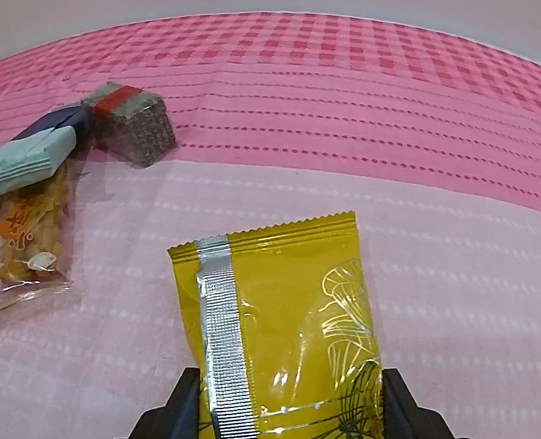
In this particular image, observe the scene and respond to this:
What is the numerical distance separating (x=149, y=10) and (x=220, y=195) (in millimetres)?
380

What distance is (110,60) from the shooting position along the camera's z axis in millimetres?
331

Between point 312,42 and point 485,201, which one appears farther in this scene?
point 312,42

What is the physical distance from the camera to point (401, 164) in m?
0.195

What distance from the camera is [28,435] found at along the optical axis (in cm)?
10.2

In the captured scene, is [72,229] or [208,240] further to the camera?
[72,229]

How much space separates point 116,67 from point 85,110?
0.467 feet

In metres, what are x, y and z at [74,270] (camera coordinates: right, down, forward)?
(-0.093, 0.020, 0.155)

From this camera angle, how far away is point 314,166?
0.194 metres

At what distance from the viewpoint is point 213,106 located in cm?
24.1

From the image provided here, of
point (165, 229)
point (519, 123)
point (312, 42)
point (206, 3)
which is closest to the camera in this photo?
point (165, 229)

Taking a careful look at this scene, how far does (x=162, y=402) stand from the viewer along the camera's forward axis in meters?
0.114

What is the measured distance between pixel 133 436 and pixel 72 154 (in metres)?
0.193

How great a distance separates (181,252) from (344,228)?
5.9 cm

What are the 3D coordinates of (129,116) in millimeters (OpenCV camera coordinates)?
(-73, -56, 178)

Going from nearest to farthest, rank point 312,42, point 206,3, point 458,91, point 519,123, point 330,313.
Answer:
point 330,313, point 519,123, point 458,91, point 312,42, point 206,3

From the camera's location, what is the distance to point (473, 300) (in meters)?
0.136

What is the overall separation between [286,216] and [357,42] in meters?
0.242

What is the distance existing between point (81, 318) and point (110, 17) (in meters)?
0.454

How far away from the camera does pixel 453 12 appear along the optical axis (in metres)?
0.348

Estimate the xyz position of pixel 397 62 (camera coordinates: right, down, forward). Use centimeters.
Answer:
(10.7, -14.2, 29.0)

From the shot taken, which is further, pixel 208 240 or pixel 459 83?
pixel 459 83

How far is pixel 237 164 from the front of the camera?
19.7 centimetres
